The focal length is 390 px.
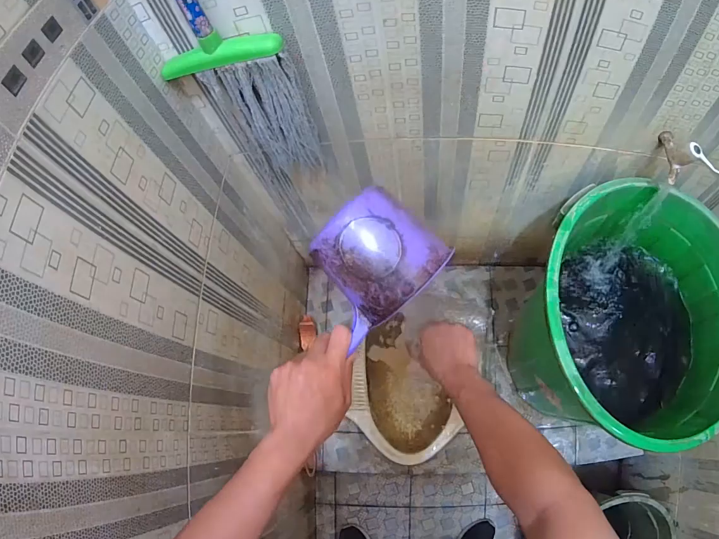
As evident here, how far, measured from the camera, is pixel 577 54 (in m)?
0.421

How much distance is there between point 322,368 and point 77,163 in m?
0.354

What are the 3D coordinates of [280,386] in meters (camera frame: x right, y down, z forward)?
(-0.084, 0.121, 0.388)

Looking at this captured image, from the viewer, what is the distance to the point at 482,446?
395mm

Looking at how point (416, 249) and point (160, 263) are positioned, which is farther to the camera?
point (160, 263)

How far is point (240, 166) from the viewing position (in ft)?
2.441

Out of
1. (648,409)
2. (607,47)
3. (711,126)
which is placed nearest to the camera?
(607,47)

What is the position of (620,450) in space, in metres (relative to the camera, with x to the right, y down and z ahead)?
(0.795, 0.539, 0.895)

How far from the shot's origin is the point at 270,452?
0.351m

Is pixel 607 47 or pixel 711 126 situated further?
pixel 711 126

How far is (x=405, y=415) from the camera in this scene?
1.072 metres

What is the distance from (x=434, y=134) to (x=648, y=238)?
57.6 centimetres

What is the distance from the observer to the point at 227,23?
0.422 m

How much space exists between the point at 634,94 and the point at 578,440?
0.949 meters

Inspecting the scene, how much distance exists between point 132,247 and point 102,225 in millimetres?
65

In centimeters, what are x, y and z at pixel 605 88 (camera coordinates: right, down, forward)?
(36.7, -28.9, 46.1)

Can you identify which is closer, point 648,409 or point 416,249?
point 416,249

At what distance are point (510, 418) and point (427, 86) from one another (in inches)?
18.34

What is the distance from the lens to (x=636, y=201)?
0.622m

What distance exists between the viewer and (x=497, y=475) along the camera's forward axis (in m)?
0.357

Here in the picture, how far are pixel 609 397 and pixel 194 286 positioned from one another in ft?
2.736

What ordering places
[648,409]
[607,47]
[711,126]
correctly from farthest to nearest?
[648,409], [711,126], [607,47]

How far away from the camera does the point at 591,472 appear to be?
1159 mm
